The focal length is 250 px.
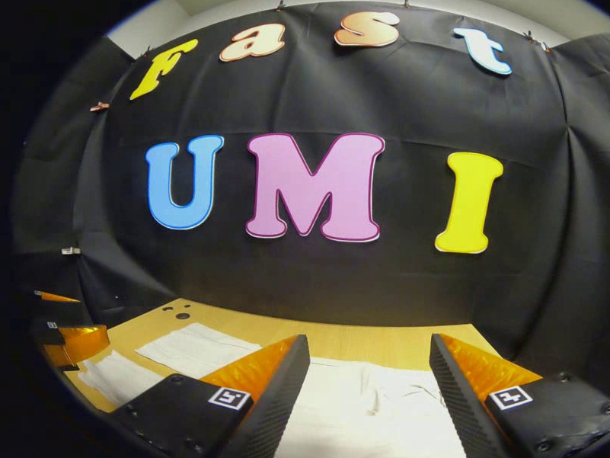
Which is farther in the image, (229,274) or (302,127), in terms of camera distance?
(229,274)

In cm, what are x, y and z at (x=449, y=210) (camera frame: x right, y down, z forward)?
(36.0, -5.5, 53.6)

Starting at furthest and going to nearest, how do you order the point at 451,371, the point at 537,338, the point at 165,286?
1. the point at 165,286
2. the point at 537,338
3. the point at 451,371

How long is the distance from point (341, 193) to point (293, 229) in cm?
15.5

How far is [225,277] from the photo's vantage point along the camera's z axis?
69.2 cm

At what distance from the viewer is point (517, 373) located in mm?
57

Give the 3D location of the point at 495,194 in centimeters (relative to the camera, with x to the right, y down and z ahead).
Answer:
(49.2, -10.9, 49.4)

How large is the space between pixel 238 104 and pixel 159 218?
1.371ft

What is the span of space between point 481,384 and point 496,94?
0.76 metres

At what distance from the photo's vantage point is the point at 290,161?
57.1 centimetres

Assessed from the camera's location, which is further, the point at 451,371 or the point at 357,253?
the point at 357,253

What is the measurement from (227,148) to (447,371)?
66.3 cm

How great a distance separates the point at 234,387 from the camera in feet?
0.27

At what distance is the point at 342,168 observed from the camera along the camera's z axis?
1.841 feet

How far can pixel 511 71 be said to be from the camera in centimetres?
37.7

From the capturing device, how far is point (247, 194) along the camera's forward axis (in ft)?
2.01

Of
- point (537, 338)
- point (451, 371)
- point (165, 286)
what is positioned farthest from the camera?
point (165, 286)

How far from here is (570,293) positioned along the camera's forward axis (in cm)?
36.5

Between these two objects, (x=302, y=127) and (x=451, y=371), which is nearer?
(x=451, y=371)

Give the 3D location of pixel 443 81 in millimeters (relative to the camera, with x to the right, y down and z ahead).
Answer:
(329, -449, 454)

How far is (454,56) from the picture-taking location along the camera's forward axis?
1.379 feet

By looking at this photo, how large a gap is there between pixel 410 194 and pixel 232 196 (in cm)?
45.4

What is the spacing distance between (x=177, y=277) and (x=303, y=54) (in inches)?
33.02
